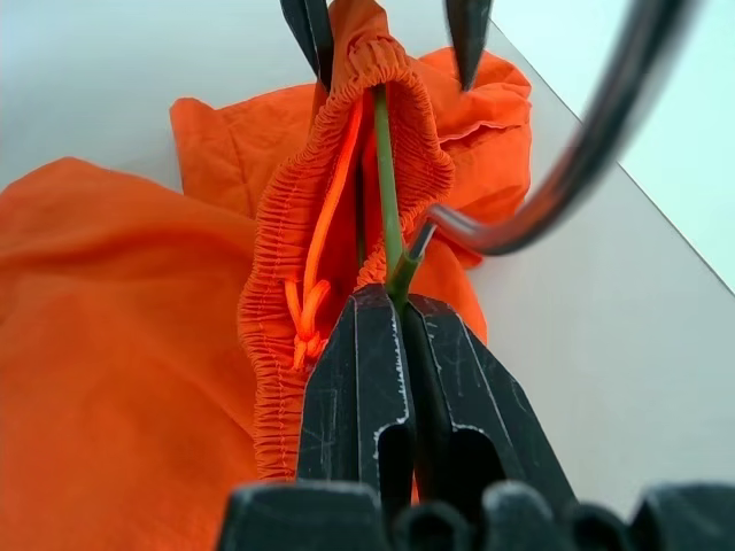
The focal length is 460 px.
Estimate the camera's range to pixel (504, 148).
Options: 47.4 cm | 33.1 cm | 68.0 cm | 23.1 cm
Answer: 23.1 cm
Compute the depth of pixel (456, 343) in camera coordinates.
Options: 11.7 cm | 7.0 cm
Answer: 7.0 cm
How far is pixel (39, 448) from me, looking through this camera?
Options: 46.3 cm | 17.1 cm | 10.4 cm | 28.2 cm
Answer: 17.1 cm
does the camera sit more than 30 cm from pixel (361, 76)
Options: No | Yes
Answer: No
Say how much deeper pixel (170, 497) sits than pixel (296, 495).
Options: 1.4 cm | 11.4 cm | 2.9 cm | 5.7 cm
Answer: 11.4 cm
